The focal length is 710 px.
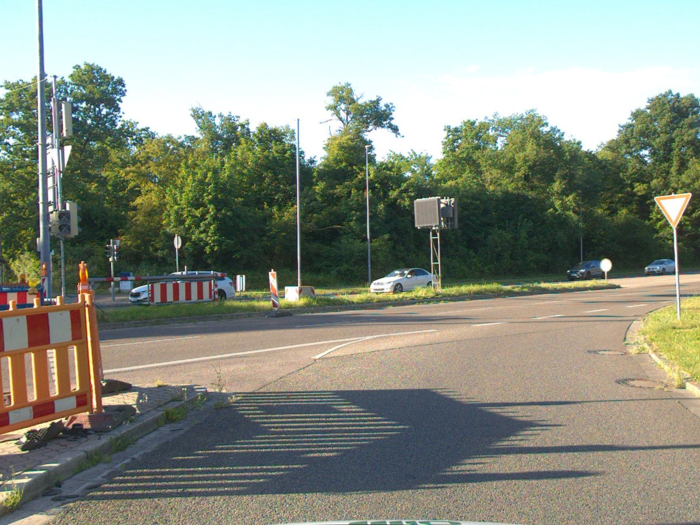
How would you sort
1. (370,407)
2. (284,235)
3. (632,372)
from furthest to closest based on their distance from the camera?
(284,235) → (632,372) → (370,407)

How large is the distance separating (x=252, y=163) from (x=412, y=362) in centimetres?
5043

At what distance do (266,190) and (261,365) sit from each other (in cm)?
5348

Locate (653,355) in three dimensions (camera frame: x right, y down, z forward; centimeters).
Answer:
(497, 145, 1145)

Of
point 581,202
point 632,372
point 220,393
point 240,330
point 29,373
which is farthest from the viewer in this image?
point 581,202

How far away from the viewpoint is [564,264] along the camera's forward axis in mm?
72237

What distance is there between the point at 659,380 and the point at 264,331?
31.0 ft

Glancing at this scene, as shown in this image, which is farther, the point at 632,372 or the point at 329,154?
the point at 329,154

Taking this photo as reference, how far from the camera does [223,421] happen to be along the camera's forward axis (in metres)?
7.02

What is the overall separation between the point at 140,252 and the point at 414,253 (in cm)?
2181

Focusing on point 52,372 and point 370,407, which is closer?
point 370,407

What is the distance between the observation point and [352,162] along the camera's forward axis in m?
62.8

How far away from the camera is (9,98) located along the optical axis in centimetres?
6185

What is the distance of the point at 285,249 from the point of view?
178 feet

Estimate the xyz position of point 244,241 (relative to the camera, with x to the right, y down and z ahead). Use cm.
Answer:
(-764, -148, 5140)

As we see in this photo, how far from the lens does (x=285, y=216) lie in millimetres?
57076

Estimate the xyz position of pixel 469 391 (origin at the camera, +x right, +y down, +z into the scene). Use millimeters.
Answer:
(1413, 1453, 8346)

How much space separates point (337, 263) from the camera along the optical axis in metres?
54.9

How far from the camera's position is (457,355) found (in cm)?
1164

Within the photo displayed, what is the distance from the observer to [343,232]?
2288 inches

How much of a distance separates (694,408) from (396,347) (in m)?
5.98

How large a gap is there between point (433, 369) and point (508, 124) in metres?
67.7

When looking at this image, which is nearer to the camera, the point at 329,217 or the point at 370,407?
the point at 370,407
